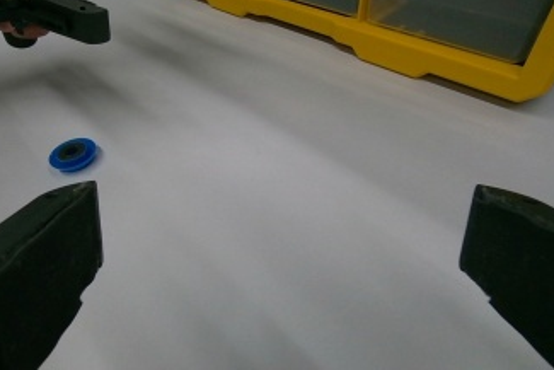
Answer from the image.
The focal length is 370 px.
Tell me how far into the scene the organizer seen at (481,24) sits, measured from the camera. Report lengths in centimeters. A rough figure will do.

24

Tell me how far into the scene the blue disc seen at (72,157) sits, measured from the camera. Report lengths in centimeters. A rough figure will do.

23

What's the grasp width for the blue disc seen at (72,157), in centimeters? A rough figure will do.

3

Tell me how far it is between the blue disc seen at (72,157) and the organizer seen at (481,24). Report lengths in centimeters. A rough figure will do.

27

